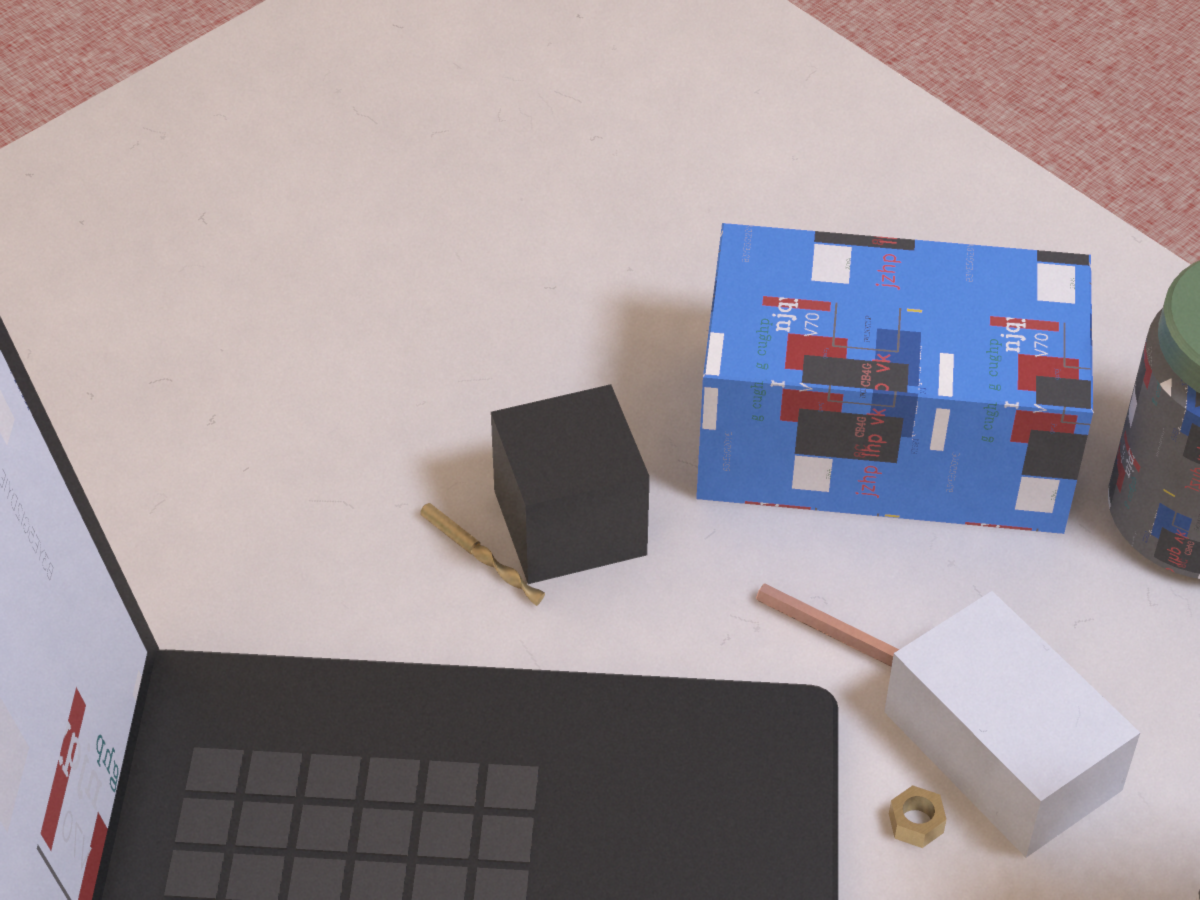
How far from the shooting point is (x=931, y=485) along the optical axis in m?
0.850

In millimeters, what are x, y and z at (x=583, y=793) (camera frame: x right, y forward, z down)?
(-5, 779, 109)

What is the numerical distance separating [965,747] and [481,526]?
192mm

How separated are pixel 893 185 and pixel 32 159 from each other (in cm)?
34.4

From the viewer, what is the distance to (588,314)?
93.0 centimetres

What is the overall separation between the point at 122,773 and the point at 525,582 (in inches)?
6.10

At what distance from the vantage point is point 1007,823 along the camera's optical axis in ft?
2.551

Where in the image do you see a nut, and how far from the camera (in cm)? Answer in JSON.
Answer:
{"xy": [921, 804], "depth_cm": 78.6}

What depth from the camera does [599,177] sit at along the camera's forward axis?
0.978 meters

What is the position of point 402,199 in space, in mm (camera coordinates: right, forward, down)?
(-78, 970, -99)

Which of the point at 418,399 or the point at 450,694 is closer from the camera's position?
the point at 450,694

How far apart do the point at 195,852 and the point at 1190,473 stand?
343 millimetres

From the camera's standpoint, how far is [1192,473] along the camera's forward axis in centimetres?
80.6

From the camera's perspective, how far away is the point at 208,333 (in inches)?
36.33

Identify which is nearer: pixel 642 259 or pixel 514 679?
pixel 514 679

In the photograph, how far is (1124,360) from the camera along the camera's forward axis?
916 mm

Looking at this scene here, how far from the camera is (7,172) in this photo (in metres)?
0.979
